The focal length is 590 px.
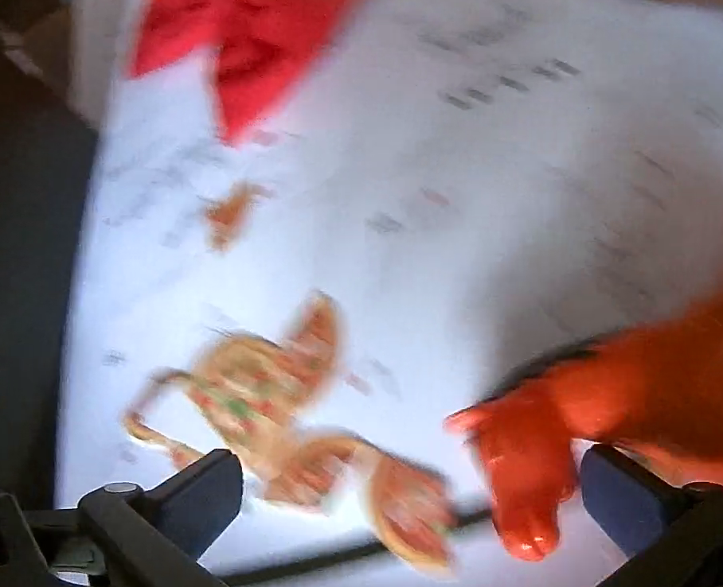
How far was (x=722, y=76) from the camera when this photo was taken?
0.20 metres

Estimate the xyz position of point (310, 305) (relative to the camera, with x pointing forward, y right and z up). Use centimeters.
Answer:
(21.1, -1.8, -0.4)

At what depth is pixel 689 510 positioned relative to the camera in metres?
0.09

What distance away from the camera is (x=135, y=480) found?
0.699ft

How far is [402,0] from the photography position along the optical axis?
0.865ft

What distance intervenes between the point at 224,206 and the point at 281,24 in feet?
0.27

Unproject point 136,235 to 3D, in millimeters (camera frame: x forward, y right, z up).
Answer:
(269, -107, 28)

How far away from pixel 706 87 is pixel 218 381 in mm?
221

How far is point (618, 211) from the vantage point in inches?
7.40

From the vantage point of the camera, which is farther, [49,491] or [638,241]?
[49,491]

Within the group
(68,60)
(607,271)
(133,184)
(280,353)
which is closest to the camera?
(607,271)

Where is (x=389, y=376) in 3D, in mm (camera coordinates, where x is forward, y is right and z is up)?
(190, 9, -27)

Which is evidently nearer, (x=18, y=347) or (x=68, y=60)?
(x=18, y=347)

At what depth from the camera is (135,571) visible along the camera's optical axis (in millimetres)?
71

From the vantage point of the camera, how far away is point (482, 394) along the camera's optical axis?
178mm

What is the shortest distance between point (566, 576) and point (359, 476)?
70mm

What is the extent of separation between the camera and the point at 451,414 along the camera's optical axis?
0.18m

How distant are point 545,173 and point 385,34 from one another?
0.11 metres

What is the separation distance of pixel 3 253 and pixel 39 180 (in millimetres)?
45

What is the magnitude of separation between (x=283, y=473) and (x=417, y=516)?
0.05 meters

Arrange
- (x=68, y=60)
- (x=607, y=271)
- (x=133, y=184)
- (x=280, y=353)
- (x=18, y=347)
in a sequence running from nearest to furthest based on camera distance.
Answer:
1. (x=607, y=271)
2. (x=280, y=353)
3. (x=18, y=347)
4. (x=133, y=184)
5. (x=68, y=60)

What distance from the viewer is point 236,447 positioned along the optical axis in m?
0.20

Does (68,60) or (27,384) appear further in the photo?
(68,60)
